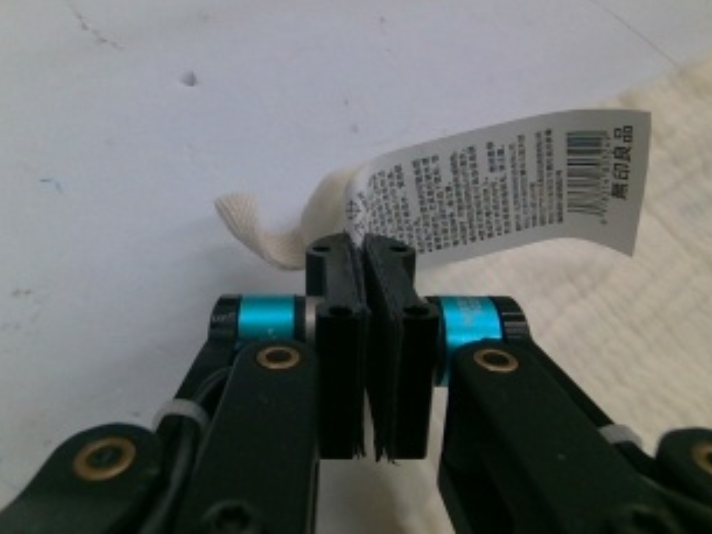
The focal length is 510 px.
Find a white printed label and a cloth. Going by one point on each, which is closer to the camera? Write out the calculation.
White printed label: at (510, 185), depth ≈ 12.9 cm
Cloth: at (668, 325), depth ≈ 15.2 cm
Compare the depths: 12.9 < 15.2
Answer: white printed label
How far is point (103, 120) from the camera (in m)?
0.161
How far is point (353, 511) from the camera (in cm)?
11.5
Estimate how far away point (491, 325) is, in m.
0.082
